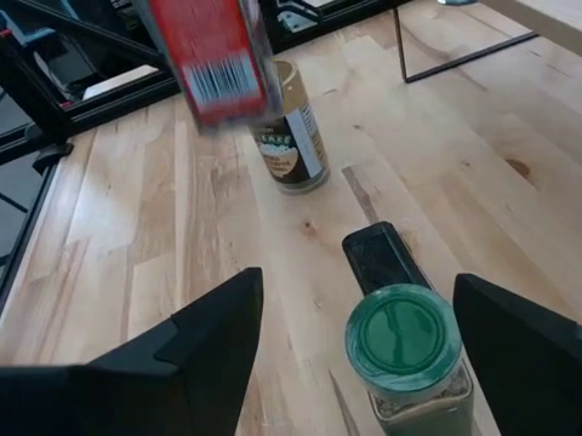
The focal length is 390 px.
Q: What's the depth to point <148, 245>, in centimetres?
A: 40.7 centimetres
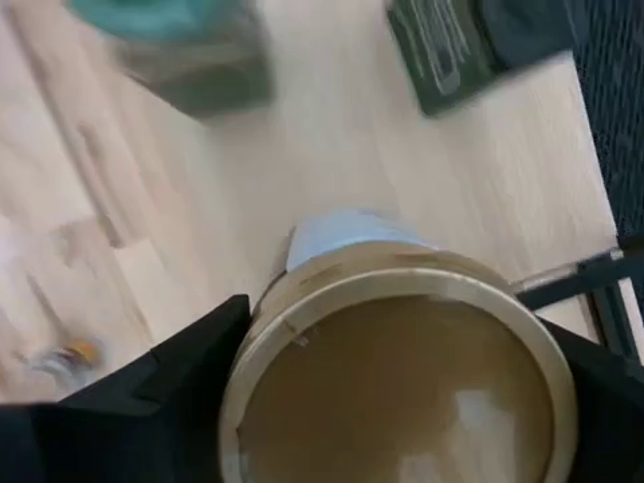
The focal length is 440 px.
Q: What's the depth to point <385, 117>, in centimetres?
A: 20.5 centimetres
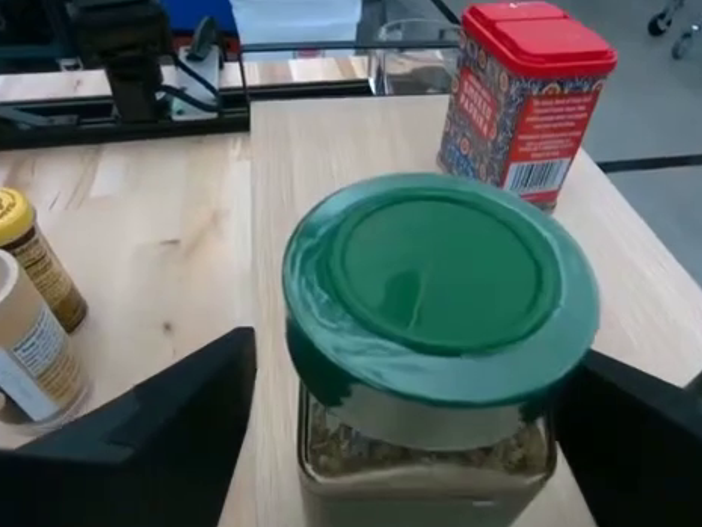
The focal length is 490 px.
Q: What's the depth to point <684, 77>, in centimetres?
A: 240.6 centimetres
